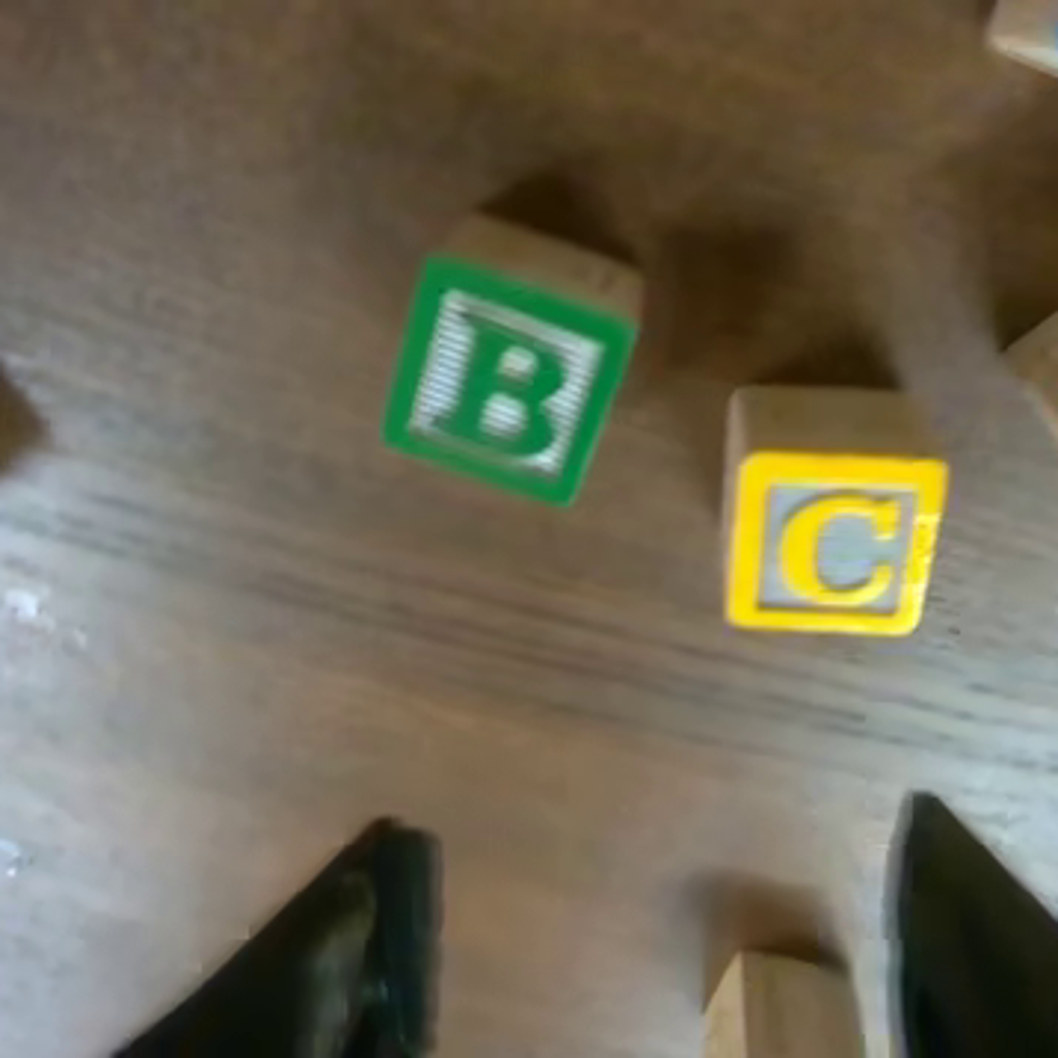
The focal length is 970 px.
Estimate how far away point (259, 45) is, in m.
0.146
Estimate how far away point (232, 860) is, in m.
0.228
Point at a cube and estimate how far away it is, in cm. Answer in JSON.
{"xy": [837, 466], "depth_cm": 13.9}
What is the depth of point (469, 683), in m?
0.199
